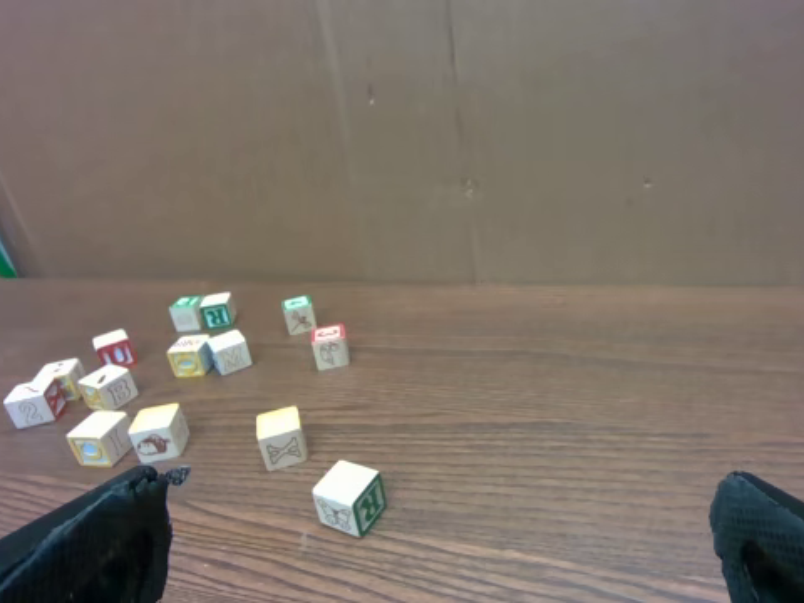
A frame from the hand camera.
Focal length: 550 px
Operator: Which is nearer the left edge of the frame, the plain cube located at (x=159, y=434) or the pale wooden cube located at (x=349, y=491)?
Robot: the plain cube
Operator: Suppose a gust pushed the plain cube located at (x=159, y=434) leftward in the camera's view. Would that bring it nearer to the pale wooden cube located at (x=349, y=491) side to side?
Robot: no
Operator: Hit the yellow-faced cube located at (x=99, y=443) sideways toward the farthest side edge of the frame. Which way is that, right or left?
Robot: right
